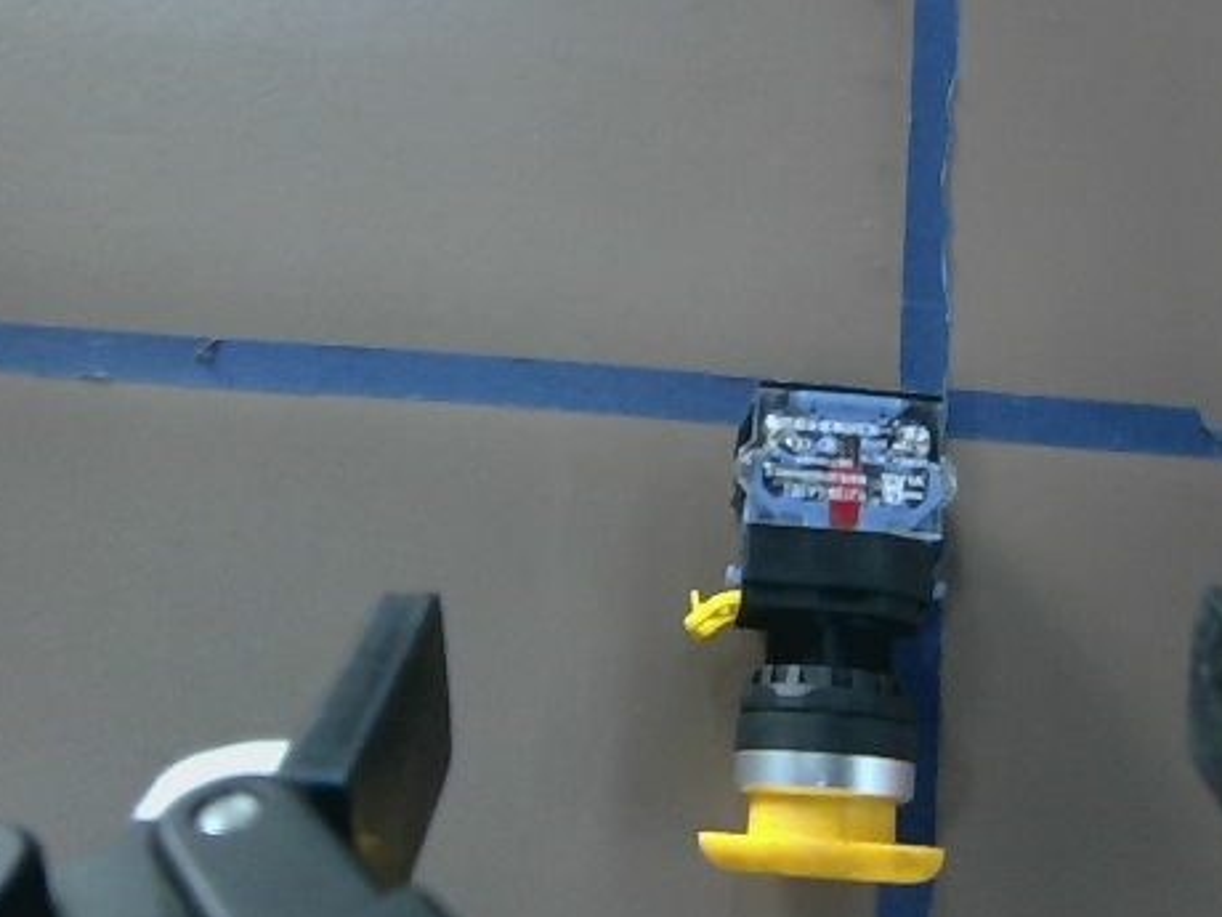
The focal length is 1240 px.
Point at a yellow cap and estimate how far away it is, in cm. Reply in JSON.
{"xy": [800, 833], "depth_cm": 19.0}
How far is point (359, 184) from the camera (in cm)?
25.0
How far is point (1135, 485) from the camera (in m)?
0.234
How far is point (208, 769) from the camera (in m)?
0.210
